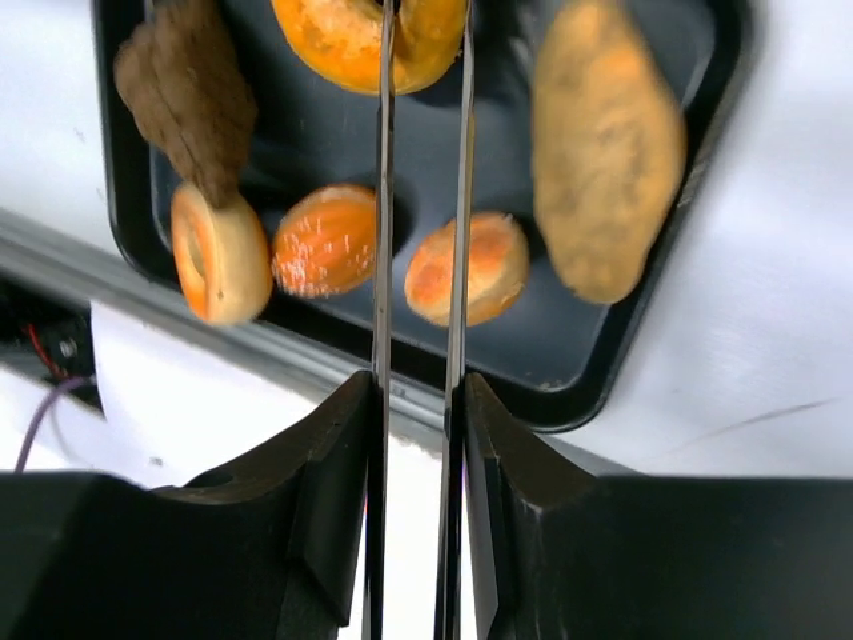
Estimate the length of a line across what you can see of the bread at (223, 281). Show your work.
True size ≈ 6.4 cm
Endpoints: (216, 209), (228, 325)
Size in the image = √((228 - 216)² + (325 - 209)²) = 117 px
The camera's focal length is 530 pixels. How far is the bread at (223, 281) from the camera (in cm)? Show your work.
Distance = focal length · true size / size in the image = 530 · 6.4 / 117 = 29.0 cm
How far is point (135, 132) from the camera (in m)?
0.337
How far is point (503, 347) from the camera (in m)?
0.311
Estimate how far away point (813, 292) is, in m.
0.245
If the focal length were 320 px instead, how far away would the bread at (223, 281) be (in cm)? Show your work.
Distance = focal length · true size / size in the image = 320 · 6.4 / 117 = 17.5 cm
